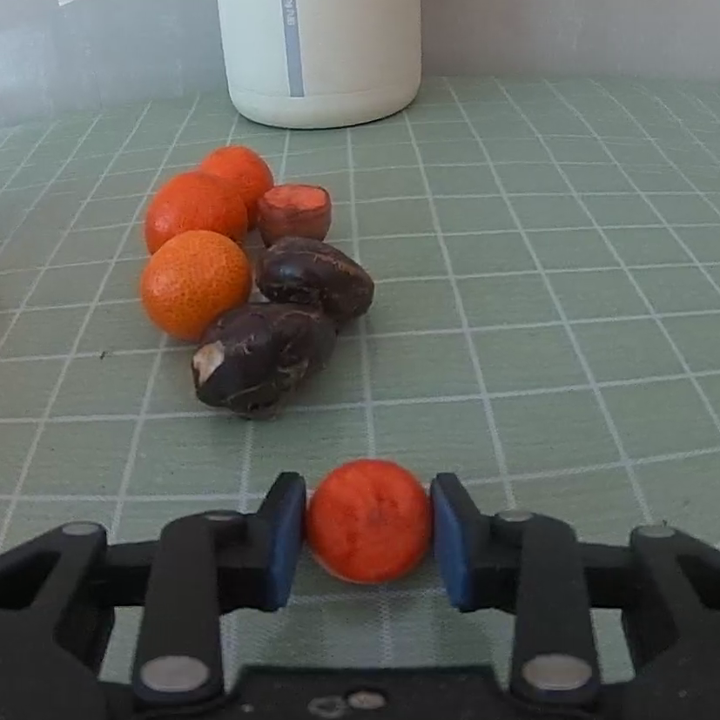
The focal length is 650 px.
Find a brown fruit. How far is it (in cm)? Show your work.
Position in the image: (303, 272)
Endpoints: (260, 258), (373, 299)
Span in pixels = sqrt((373 - 260)^2 + (299 - 258)^2) = 120 px
Physical span: about 3.9 cm
Distance = focal length * physical span / span in pixels = 650 * 3.9 / 120 = 21.1 cm
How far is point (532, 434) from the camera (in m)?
0.185
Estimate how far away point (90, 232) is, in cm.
29.6
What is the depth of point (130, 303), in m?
0.247
